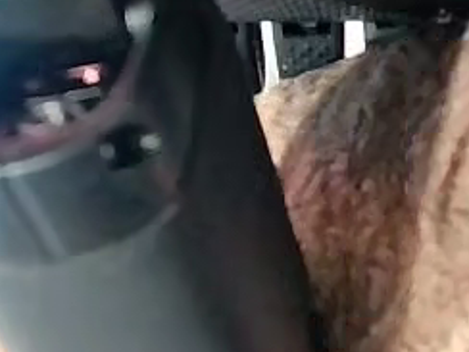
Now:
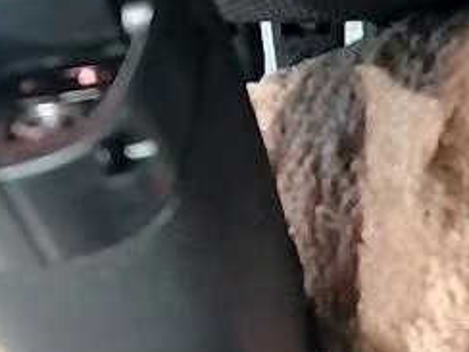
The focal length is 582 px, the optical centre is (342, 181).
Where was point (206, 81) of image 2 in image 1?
on the gripper
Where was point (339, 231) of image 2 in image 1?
moved
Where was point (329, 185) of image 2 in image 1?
moved
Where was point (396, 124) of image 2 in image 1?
moved
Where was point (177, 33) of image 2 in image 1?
on the gripper
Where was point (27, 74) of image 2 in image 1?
on the gripper
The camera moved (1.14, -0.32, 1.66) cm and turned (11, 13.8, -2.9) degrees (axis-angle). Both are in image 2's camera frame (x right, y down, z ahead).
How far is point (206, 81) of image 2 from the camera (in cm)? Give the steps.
Same point in image 1: it moves with the camera, so can't triangulate
Depth ≈ 6.5 cm
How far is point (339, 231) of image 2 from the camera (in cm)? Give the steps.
Same point in image 1: it moved, so can't triangulate
Depth ≈ 9.6 cm
